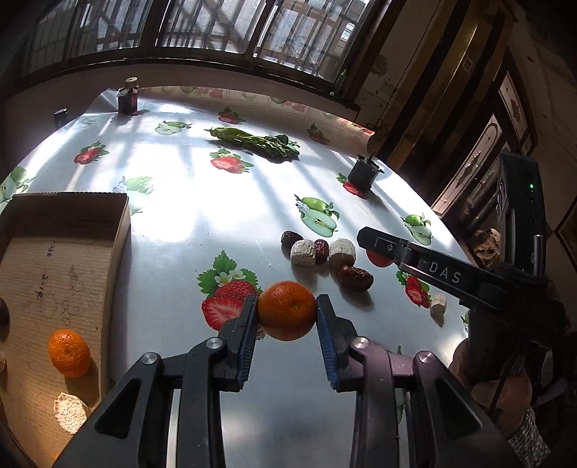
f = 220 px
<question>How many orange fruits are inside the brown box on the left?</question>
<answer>There is one orange fruit in the box.</answer>
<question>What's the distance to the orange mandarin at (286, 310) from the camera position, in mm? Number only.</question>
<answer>106</answer>
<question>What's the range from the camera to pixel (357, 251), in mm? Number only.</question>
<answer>307</answer>
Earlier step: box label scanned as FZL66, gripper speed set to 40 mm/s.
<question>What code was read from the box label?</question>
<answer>FZL66</answer>
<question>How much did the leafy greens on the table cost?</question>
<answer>Can't tell from the photo.</answer>
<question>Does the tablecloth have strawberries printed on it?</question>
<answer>Yes, it does.</answer>
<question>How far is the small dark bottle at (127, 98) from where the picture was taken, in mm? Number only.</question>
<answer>359</answer>
